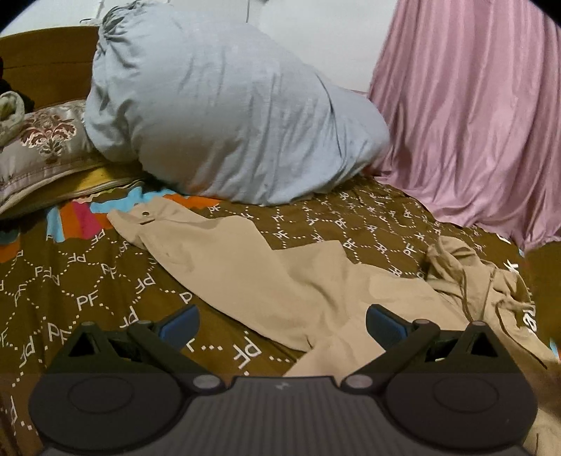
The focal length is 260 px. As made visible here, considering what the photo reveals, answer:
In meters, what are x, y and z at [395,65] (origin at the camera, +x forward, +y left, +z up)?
(0.923, -0.525, 0.840)

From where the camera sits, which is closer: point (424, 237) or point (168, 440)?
point (168, 440)

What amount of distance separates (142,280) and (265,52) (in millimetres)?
591

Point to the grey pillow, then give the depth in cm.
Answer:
(228, 112), 46.6 cm

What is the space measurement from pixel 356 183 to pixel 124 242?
78.3cm

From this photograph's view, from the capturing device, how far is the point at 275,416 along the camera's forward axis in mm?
47

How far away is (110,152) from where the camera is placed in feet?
1.527

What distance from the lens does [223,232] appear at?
0.424 metres

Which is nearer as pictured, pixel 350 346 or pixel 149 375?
pixel 149 375

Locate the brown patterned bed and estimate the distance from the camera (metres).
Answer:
(70,281), 0.258 metres

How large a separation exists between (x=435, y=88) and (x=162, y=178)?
1.105 metres

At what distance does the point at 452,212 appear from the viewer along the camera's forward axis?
76.8cm

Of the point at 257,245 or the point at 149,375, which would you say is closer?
the point at 149,375

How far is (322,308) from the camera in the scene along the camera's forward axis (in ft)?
1.044

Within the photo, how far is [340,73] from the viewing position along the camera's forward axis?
3.724ft

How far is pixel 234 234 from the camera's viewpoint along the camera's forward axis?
42.4 cm

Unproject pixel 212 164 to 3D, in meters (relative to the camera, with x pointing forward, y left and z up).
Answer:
(0.522, 0.152, 0.170)

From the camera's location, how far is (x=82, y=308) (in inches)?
9.04

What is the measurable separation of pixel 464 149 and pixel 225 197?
0.882m

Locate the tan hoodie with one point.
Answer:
(281, 281)
